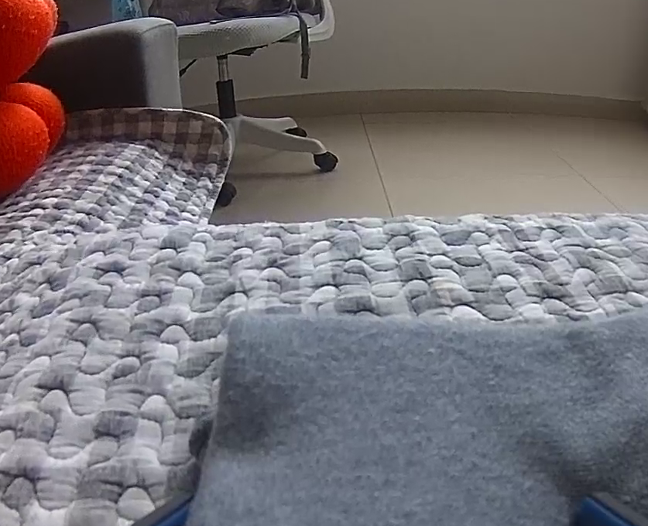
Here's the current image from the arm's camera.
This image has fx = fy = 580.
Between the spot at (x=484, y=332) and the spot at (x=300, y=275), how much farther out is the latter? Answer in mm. Something like 120 mm.
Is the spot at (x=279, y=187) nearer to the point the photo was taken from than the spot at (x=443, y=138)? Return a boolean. true
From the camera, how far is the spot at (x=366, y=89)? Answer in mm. It's 2266 mm away.
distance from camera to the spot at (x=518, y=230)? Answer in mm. That's 343 mm.
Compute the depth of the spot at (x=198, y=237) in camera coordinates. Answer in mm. It's 359 mm away.
